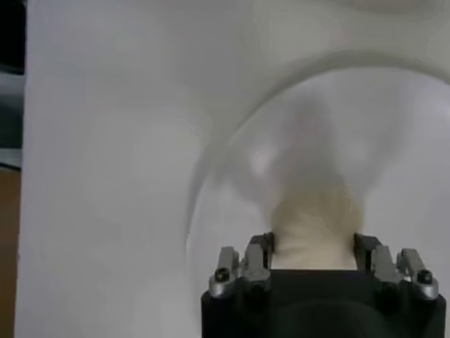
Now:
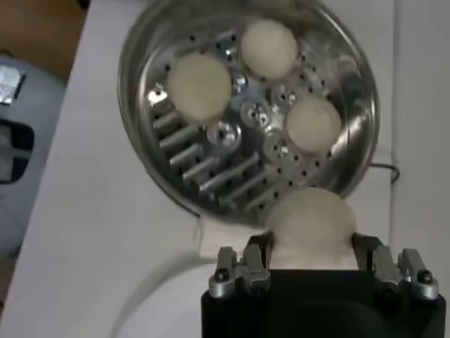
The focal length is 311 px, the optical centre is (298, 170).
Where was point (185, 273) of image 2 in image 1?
[302, 91]
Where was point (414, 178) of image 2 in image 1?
out of view
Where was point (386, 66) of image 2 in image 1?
out of view
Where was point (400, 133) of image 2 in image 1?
out of view
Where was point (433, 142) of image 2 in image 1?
out of view
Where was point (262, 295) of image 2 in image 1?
on the gripper
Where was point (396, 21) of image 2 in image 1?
out of view
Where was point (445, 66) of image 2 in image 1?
out of view
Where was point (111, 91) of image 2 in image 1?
out of view
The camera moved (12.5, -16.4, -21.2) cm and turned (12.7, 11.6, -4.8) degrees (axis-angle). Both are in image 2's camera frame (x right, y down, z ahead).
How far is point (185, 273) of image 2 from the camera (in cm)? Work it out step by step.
Same point in image 1: (302, 91)
Lens distortion: small
Without the rotation = (302, 91) rotated by (-12.7, -11.6, 4.8) degrees = (243, 159)
Parallax in y = 159 - 273 = -114 px
Pixels from centre = 159 - 170 = -11 px
Depth = (focal length × move down - pixels from centre × move ahead) / parallax = (311 × (-16.4) - (-11) × (-21.2)) / (-114) = (-5100.4 - 233.2) / (-114) = -5333.6 / (-114) = 46.8 cm
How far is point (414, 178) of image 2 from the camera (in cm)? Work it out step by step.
Same point in image 1: out of view, so can't triangulate
Estimated depth ≈ 64.8 cm
